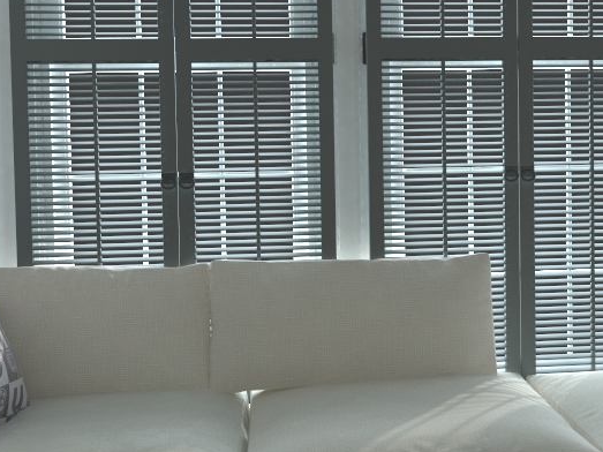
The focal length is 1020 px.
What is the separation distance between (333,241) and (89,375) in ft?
2.41

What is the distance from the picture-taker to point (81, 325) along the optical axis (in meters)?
2.74

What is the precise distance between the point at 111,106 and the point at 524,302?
1.28m

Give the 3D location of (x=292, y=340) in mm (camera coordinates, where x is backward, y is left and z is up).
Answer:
(-2737, 22, -302)

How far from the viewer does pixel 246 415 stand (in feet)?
8.86

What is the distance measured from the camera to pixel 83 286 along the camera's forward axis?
278 centimetres

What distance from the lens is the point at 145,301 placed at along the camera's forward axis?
2764 millimetres

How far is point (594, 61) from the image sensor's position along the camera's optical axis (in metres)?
2.95

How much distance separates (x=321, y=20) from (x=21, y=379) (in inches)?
47.9

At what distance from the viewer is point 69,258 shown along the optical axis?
296 cm

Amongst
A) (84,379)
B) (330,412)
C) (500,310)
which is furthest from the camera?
(500,310)

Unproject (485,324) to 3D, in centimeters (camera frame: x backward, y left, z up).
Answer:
(-280, -51, -27)

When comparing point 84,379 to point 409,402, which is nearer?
point 409,402

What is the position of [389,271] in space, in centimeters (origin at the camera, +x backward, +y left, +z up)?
(-281, -24, -12)

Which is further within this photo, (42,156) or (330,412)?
(42,156)

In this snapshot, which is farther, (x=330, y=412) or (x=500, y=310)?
(x=500, y=310)

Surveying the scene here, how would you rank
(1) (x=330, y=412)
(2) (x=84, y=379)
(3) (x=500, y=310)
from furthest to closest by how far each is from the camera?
1. (3) (x=500, y=310)
2. (2) (x=84, y=379)
3. (1) (x=330, y=412)

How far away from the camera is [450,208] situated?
2.88m

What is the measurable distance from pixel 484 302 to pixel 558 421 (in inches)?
19.3

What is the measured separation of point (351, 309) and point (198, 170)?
569 mm

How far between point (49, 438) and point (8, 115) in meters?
0.95

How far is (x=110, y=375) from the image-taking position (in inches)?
108

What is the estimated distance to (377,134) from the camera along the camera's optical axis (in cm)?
285
